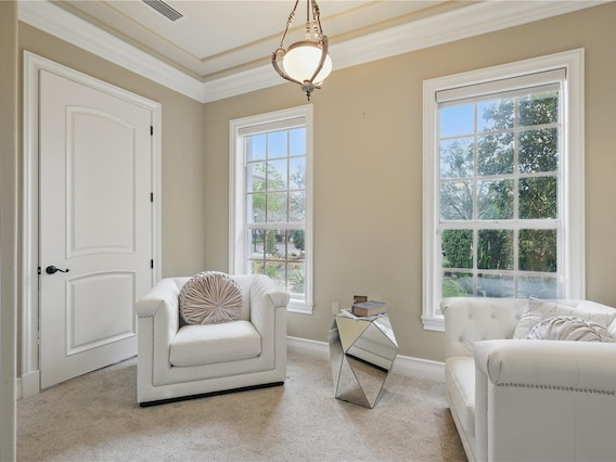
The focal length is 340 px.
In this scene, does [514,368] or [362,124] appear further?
[362,124]

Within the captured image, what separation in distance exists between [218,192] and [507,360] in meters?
3.22

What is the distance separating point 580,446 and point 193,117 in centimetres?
391

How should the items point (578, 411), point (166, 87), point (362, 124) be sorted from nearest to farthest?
point (578, 411), point (362, 124), point (166, 87)

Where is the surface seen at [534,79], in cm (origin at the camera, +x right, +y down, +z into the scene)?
(156, -104, 231)

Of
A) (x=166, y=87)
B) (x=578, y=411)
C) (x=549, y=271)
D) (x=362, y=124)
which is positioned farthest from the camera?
(x=166, y=87)

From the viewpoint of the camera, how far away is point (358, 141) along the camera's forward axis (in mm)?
2945

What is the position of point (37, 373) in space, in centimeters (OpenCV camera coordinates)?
(-189, 100, 250)

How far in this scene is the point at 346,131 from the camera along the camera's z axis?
3002 millimetres

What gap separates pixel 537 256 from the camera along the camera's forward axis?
93.6 inches

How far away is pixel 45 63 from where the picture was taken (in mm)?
2538

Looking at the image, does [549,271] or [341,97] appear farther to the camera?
[341,97]

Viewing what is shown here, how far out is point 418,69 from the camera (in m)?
2.70

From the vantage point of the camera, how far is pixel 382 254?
284 centimetres

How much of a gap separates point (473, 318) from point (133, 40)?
343 cm

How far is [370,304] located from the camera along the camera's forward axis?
2436mm

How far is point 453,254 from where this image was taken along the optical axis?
105 inches

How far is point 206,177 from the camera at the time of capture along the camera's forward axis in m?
3.84

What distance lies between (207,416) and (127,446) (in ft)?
1.41

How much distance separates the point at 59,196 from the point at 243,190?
159cm

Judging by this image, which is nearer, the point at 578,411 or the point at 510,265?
the point at 578,411

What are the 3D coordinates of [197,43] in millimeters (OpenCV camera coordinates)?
(-971, -1657, 3101)

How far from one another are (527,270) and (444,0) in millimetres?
2014
